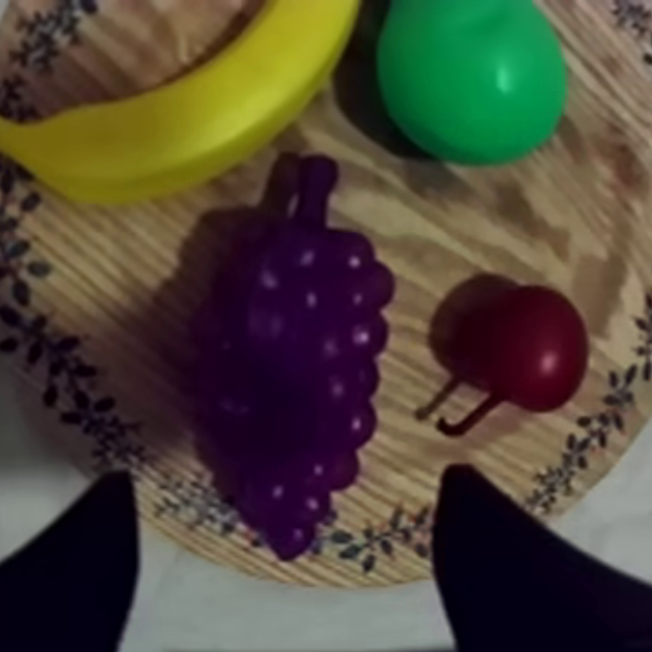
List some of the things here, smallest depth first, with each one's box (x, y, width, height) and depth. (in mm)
green toy pear: [378, 0, 189, 165]; 206 mm
purple toy grape bunch: [196, 156, 198, 403]; 217 mm
red toy cherry: [438, 285, 150, 151]; 244 mm

